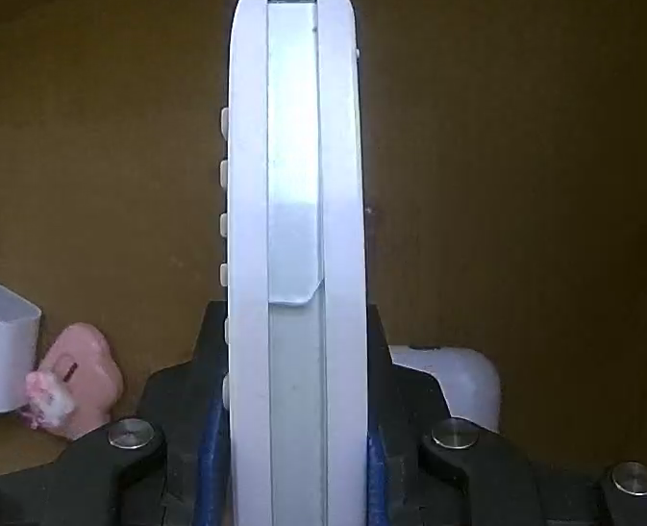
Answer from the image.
Question: What's the depth to the spot at (66, 363)? Answer in a sentence.
Answer: I'd estimate 8.0 in.

Question: how far away is the spot at (438, 337) from the camera in this shot
Tell me briefly.
Answer: Close to 6.5 in.

Question: For this image, determine the depth of the spot at (600, 173). Answer in a sentence.
Answer: That's 5.7 in.

Question: Estimate, in the real 3D scene, the distance from the spot at (348, 486) to the spot at (600, 173). Answer in a sentence.
Answer: It comes to 4.2 in.

Question: Distance between the spot at (406, 274) and the spot at (438, 337) please
Tell me briefly.
Answer: Approximately 0.8 in.

Question: So which is further, the spot at (406, 274) or the spot at (348, 486)? Tell me briefly.
Answer: Probably the spot at (406, 274).

Question: How far is the spot at (285, 218) from where the picture was taken? Answer in a sentence.
Answer: I'd estimate 3.5 in.

